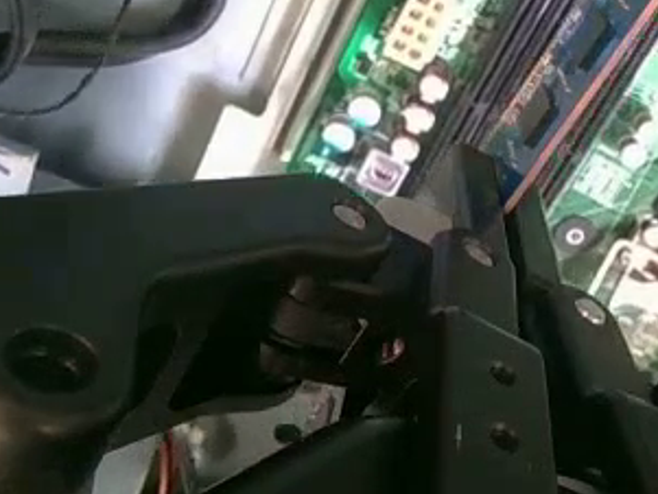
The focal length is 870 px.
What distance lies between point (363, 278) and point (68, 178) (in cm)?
17.0

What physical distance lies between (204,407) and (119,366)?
0.101 ft

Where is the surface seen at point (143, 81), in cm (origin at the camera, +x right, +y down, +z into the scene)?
(-5.0, -4.5, 24.3)

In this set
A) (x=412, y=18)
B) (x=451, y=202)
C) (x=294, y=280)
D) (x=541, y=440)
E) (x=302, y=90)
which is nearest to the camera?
(x=541, y=440)

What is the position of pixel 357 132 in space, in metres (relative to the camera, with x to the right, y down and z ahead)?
(0.008, -0.030, 0.224)

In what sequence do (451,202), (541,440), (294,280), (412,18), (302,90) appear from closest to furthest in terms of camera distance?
(541,440) < (294,280) < (451,202) < (412,18) < (302,90)

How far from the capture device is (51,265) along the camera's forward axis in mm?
82

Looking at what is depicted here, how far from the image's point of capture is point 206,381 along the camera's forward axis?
4.09 inches

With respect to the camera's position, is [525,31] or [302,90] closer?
[525,31]

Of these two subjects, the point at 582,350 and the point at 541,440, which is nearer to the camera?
the point at 541,440

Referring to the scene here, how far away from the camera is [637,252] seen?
23.3 cm

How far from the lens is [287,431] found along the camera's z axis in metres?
0.293

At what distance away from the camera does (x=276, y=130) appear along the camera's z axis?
0.241 metres

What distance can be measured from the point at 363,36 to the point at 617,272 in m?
0.096

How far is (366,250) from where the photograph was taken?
0.354 feet

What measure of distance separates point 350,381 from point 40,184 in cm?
16.0

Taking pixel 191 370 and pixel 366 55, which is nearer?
pixel 191 370

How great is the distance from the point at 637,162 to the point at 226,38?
0.115m

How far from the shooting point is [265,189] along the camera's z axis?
0.361 ft

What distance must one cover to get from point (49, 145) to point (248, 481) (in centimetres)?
19.8

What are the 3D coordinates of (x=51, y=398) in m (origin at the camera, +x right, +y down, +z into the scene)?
(-0.021, 0.012, 0.069)

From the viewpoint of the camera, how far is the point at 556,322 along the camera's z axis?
115 mm

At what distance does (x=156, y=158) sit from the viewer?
0.254m
